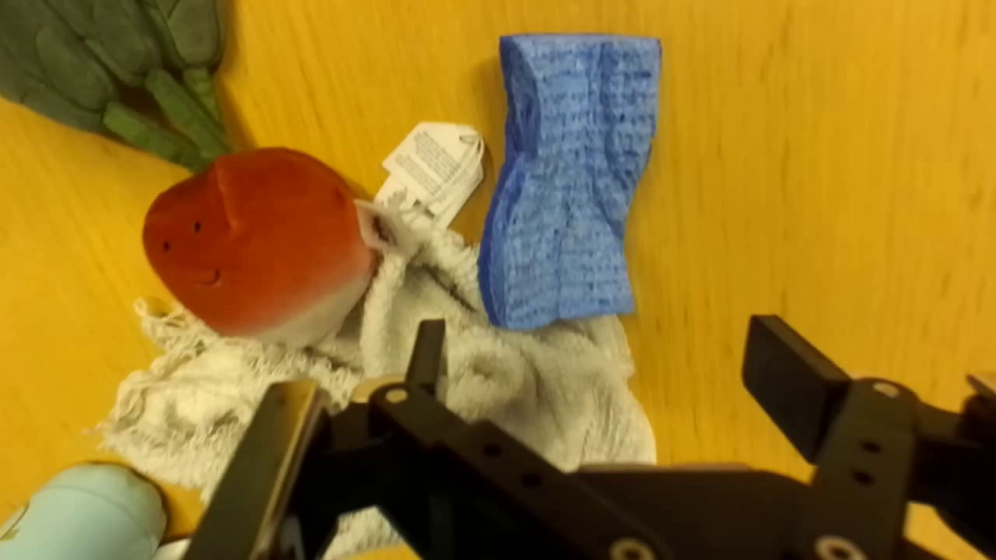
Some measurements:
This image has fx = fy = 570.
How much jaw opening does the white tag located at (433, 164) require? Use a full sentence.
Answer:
The white tag located at (433, 164) has a width of 3.6 cm.
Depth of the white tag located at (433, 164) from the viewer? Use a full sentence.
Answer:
The camera's distance to the white tag located at (433, 164) comes out to 23.8 cm.
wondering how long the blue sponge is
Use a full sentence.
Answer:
The length of the blue sponge is about 10.5 cm.
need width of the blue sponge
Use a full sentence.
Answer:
The real-world width of the blue sponge is close to 5.2 cm.
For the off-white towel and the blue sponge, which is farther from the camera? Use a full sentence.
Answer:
Of the off-white towel and the blue sponge, the camera is farther from the off-white towel.
